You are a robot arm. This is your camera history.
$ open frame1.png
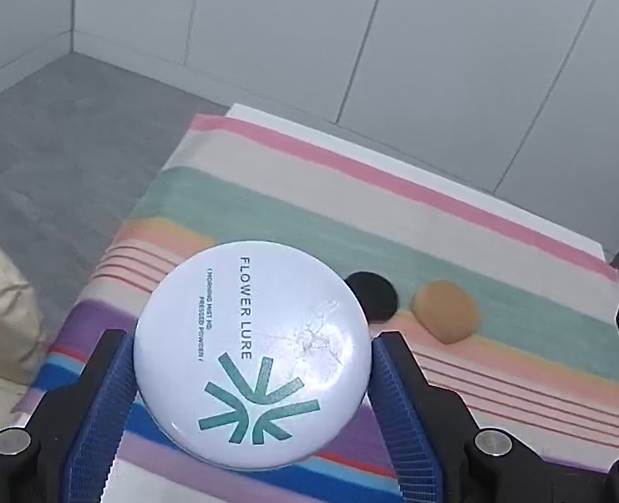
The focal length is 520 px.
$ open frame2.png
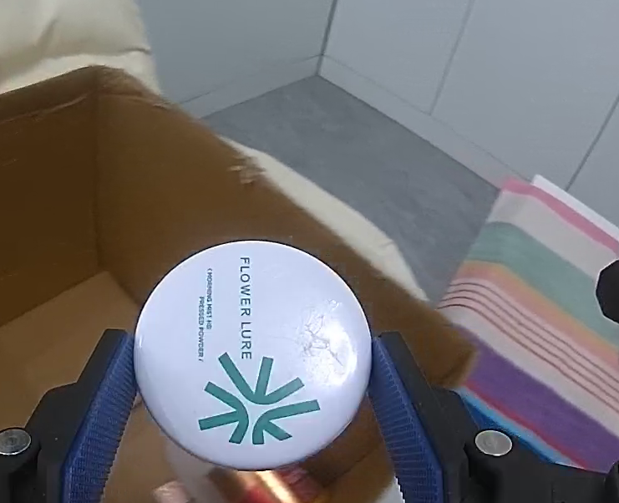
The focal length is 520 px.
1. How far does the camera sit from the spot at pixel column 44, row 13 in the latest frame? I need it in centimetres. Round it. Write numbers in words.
Forty centimetres.
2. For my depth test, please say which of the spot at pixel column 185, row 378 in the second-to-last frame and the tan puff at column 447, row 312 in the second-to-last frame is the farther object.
The tan puff at column 447, row 312 in the second-to-last frame.
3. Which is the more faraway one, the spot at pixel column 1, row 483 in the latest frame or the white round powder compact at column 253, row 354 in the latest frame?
The white round powder compact at column 253, row 354 in the latest frame.
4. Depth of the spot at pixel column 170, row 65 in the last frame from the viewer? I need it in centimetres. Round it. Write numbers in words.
One hundred sixteen centimetres.
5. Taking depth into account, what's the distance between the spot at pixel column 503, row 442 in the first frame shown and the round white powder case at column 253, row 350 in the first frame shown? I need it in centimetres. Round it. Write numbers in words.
Six centimetres.
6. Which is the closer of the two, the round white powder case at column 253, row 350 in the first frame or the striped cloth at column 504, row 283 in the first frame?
The round white powder case.
